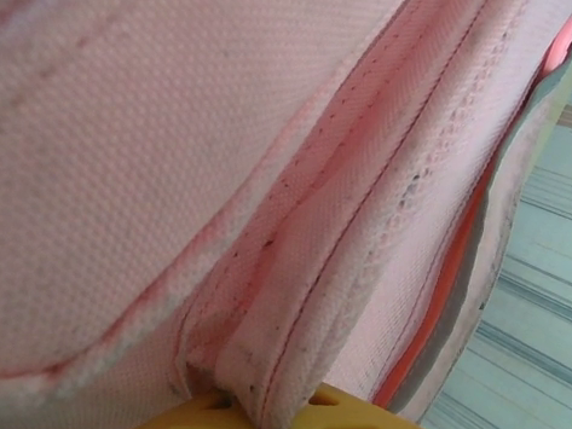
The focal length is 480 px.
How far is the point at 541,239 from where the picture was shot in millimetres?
623

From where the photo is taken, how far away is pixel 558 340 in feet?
1.961

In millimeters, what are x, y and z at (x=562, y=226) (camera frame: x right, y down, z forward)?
(351, 16, 612)

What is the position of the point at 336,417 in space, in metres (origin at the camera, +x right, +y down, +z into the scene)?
(0.008, 0.032, 0.074)

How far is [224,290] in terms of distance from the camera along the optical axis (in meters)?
0.084

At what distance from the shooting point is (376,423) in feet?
0.234

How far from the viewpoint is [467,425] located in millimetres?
645

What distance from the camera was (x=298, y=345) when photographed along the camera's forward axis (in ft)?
0.236

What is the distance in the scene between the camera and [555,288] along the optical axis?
60.7 cm

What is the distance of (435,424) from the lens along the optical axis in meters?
0.669

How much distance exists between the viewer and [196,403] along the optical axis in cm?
8.0

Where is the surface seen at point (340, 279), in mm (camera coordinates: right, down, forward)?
(8, 10, 74)

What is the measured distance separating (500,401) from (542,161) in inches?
12.67

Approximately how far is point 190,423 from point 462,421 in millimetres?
682
